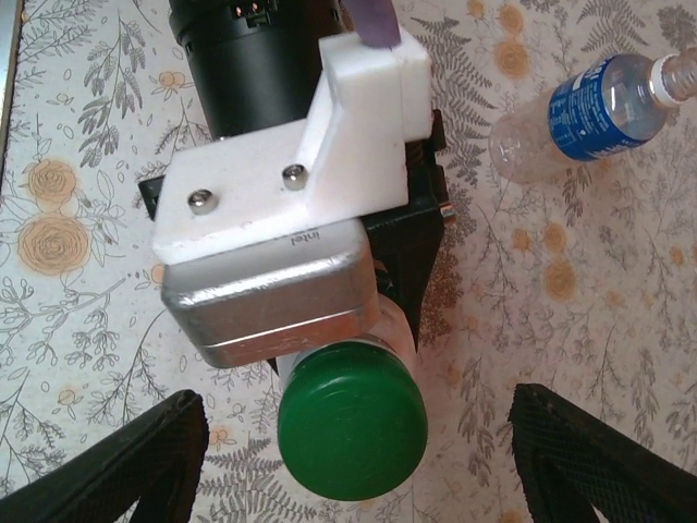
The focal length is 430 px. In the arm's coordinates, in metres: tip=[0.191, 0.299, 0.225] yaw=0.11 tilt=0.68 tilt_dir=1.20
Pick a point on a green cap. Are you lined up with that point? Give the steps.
Green cap: at (352, 411)
Where the gripper would land if lowered vertically: (347, 401)
Offset right in the image ≈ 0.002 m
Offset up in the image ≈ -0.002 m
Image right, in the arm's axes = (cos(yaw), sin(yaw)) = (cos(0.11), sin(0.11)) = (0.994, 0.110)
Image up, in the arm's axes = (-sin(yaw), cos(yaw)) = (-0.110, 0.994)
Move = offset right × image right + offset up × image up = 0.002 × (0.994, 0.110) + (-0.002) × (-0.110, 0.994) = (0.002, -0.002) m
New position = tip + move = (0.191, 0.299) + (0.002, -0.002) = (0.193, 0.297) m
Length of the move = √(0.002² + (-0.002)²) = 0.003 m
Lined up (within 0.02 m)? 0.003 < 0.02, so yes
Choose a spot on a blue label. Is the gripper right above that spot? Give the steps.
Blue label: at (584, 131)
Where the gripper would land if lowered vertically: (347, 401)
Offset right in the image ≈ 0.211 m
Offset up in the image ≈ 0.145 m
Image right, in the arm's axes = (cos(yaw), sin(yaw)) = (cos(0.11), sin(0.11)) = (0.994, 0.110)
Image up, in the arm's axes = (-sin(yaw), cos(yaw)) = (-0.110, 0.994)
Move = offset right × image right + offset up × image up = 0.211 × (0.994, 0.110) + 0.145 × (-0.110, 0.994) = (0.194, 0.167) m
New position = tip + move = (0.191, 0.299) + (0.194, 0.167) = (0.385, 0.466) m
Length of the move = √(0.194² + 0.167²) = 0.256 m
Lined up (within 0.02 m)? 0.256 ≥ 0.02, so no
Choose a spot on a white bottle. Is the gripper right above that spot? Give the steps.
White bottle: at (608, 109)
Where the gripper would land if lowered vertically: (347, 401)
Offset right in the image ≈ 0.211 m
Offset up in the image ≈ 0.151 m
Image right, in the arm's axes = (cos(yaw), sin(yaw)) = (cos(0.11), sin(0.11)) = (0.994, 0.110)
Image up, in the arm's axes = (-sin(yaw), cos(yaw)) = (-0.110, 0.994)
Move = offset right × image right + offset up × image up = 0.211 × (0.994, 0.110) + 0.151 × (-0.110, 0.994) = (0.193, 0.173) m
New position = tip + move = (0.191, 0.299) + (0.193, 0.173) = (0.384, 0.472) m
Length of the move = √(0.193² + 0.173²) = 0.259 m
Lined up (within 0.02 m)? 0.259 ≥ 0.02, so no
